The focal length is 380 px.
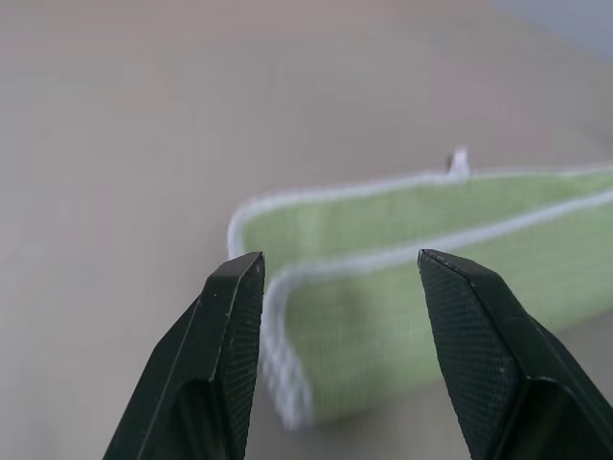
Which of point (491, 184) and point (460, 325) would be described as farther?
point (491, 184)

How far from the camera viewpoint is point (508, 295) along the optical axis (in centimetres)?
7.2

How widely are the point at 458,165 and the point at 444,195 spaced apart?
0.158 feet

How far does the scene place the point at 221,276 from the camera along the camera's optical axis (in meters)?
0.079

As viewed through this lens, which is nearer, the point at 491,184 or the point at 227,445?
the point at 227,445

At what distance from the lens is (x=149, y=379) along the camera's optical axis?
6.1cm

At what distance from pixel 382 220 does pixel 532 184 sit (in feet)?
0.489

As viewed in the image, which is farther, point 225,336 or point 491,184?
point 491,184

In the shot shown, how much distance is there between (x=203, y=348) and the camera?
6.4 cm

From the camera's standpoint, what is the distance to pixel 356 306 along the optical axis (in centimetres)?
18.7

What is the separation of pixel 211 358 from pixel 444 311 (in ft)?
0.177

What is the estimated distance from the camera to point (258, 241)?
208 millimetres

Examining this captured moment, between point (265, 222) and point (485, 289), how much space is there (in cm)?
15.9

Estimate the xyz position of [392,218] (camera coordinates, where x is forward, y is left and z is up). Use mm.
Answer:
(246, -56, 8)

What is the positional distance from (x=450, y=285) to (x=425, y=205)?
18.7 cm

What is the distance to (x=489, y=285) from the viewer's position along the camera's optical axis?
0.074 meters

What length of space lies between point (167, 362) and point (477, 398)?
0.057 m

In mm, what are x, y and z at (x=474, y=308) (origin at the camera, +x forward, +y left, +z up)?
(72, -32, -15)

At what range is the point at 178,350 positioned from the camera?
65 millimetres

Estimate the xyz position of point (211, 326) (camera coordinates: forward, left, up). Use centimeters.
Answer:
(6.8, 1.7, -1.7)

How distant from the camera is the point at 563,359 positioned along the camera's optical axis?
61mm
